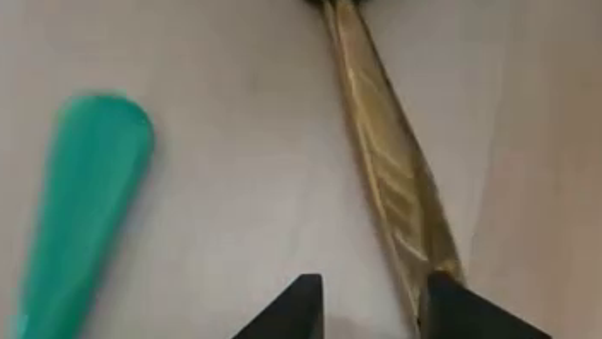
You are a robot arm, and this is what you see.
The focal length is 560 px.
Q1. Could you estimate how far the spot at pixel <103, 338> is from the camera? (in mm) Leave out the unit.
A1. 121

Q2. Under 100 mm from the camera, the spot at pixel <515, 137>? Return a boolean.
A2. false

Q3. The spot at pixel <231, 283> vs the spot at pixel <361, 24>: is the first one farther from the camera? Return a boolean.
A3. false

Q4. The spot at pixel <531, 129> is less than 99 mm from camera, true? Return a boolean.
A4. false

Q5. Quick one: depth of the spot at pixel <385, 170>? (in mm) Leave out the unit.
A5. 145

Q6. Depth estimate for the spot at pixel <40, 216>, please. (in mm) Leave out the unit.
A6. 124

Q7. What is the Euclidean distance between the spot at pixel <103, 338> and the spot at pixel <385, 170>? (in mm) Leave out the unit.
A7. 79

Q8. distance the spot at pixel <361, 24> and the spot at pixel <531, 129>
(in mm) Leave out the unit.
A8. 60

